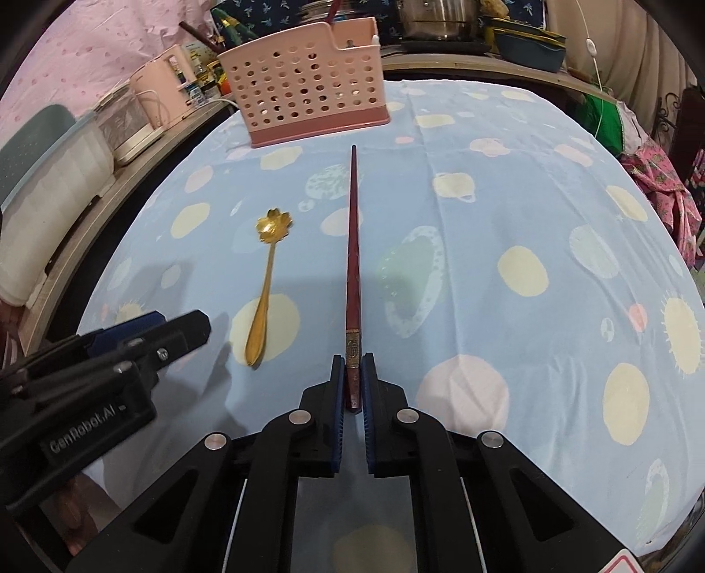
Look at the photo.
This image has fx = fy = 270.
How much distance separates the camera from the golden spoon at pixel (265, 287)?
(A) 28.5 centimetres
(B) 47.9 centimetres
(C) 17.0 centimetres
(C) 17.0 centimetres
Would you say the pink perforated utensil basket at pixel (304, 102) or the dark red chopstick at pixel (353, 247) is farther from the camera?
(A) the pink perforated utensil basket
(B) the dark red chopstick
(A) the pink perforated utensil basket
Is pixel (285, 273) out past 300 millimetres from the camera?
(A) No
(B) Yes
(A) No
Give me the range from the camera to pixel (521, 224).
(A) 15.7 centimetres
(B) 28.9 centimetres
(A) 15.7 centimetres
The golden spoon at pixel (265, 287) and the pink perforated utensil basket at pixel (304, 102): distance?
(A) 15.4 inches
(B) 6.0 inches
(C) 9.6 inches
(C) 9.6 inches
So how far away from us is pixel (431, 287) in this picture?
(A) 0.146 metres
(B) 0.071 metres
(A) 0.146 metres
